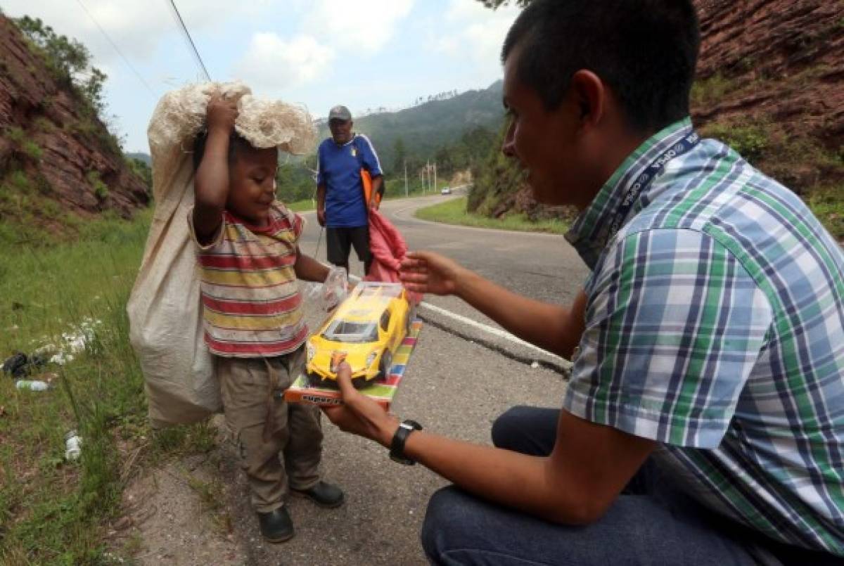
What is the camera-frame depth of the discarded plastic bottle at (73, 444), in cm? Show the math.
Opposite edges: (74, 431), (71, 460)
Physical size parallel to the image plane ≈ 13.9 cm
Size in the image = sqrt((74 - 71)^2 + (460 - 431)^2) = 29 px
Focal length ≈ 520 px
Depth = focal length * physical size / size in the image = 520 * 13.9 / 29 = 249.2 cm
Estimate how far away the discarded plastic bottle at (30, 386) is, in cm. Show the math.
Opposite edges: (15, 384), (49, 386)
Physical size parallel to the image plane ≈ 20.3 cm
Size in the image = sqrt((49 - 15)^2 + (386 - 384)^2) = 34 px
Depth = focal length * physical size / size in the image = 520 * 20.3 / 34 = 310.5 cm
